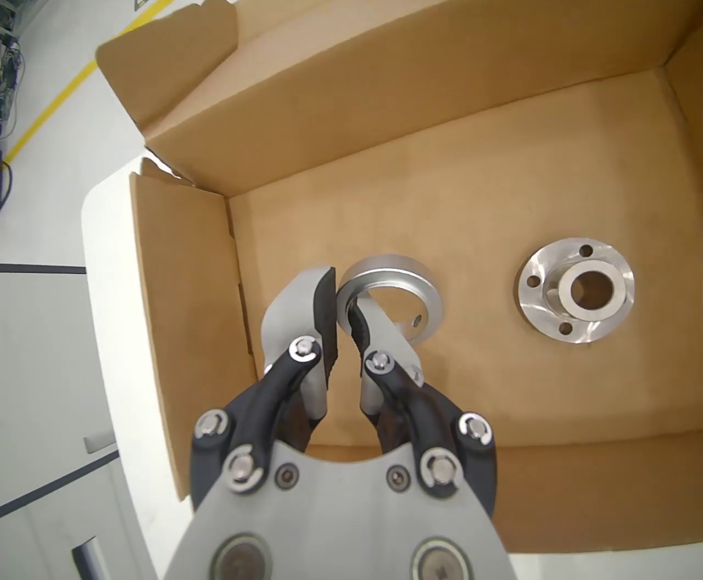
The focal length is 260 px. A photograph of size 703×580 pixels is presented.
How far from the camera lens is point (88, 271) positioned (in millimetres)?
284

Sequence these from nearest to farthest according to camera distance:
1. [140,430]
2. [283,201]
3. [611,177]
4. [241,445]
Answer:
[241,445] → [611,177] → [283,201] → [140,430]

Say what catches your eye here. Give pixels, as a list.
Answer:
- silver flange [575,290]
- silver metal ring [394,282]

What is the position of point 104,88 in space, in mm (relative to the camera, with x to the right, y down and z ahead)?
(-1399, -1202, 1386)

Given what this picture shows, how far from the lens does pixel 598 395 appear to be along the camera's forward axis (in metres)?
0.136

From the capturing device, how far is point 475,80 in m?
0.134

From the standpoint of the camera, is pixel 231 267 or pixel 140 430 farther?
pixel 140 430

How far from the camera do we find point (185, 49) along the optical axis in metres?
0.200

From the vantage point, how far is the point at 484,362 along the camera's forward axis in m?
0.155

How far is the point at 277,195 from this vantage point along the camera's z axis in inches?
7.87

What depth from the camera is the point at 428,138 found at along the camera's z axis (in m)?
0.164

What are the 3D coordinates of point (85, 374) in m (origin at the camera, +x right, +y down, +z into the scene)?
(-0.484, 0.152, 0.464)

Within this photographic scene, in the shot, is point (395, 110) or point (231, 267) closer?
point (395, 110)

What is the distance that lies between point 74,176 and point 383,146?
7.407ft

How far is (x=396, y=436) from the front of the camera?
78 millimetres

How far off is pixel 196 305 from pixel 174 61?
19.1cm

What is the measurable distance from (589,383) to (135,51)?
1.155ft

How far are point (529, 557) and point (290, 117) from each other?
1.019 ft
